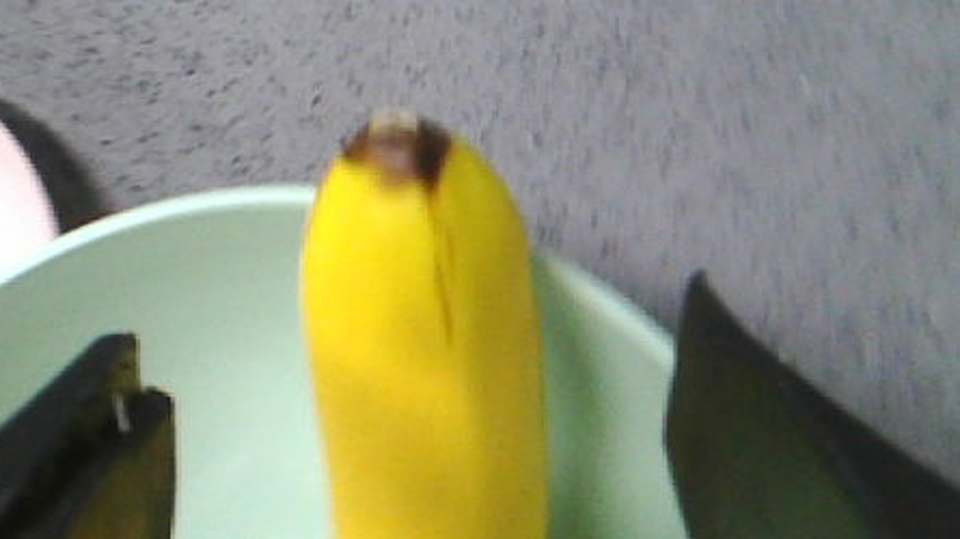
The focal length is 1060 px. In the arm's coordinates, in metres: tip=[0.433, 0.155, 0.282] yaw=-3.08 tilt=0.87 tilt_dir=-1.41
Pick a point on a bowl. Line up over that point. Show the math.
Bowl: pixel (195, 272)
Where the gripper would land: (470, 511)
Error right in the image ≈ -0.055 m
Error up in the image ≈ 0.048 m
Image right, in the arm's axes = (cos(yaw), sin(yaw)) = (cos(-3.08), sin(-3.08)) = (-0.998, -0.062)
Image up, in the arm's axes = (-sin(yaw), cos(yaw)) = (0.062, -0.998)
Move = error right × image right + error up × image up = -0.055 × (-0.998, -0.062) + 0.048 × (0.062, -0.998) = (0.058, -0.044) m
Goal = tip + move = (0.433, 0.155) + (0.058, -0.044) = (0.491, 0.111) m
Distance to move = √(0.058² + (-0.044)²) = 0.073 m
Already lined up (within 0.02 m)? 0.073 ≥ 0.02, so no
